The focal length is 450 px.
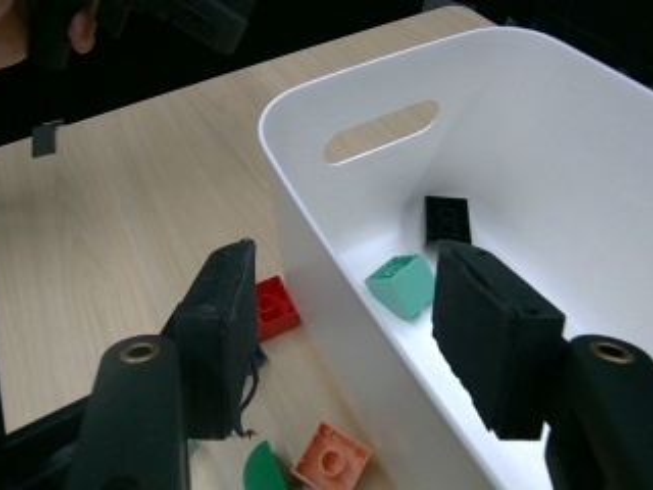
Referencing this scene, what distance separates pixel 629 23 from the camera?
56.76 inches

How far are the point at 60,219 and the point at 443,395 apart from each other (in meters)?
0.325

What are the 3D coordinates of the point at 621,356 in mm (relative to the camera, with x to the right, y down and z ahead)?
(44, 17, 68)

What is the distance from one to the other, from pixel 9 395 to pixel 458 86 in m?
0.341

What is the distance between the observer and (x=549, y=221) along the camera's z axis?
11.79 inches

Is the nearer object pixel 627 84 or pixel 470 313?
pixel 470 313

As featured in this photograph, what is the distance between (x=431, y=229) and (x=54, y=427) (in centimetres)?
28.7

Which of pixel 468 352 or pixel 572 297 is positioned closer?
pixel 468 352

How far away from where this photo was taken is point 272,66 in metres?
0.496

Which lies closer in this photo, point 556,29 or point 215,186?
point 215,186

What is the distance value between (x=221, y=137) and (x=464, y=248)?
0.367 metres

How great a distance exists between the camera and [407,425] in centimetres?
16.6

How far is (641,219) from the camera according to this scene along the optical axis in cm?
24.4

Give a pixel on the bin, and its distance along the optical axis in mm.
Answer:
(529, 123), 278 mm

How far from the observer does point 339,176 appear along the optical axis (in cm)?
28.0

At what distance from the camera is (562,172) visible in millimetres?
276

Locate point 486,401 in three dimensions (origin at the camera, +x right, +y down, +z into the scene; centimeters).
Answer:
(2.7, 2.7, 7.7)

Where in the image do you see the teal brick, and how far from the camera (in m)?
(400, 282), 0.288 m

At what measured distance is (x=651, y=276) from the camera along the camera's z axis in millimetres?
251
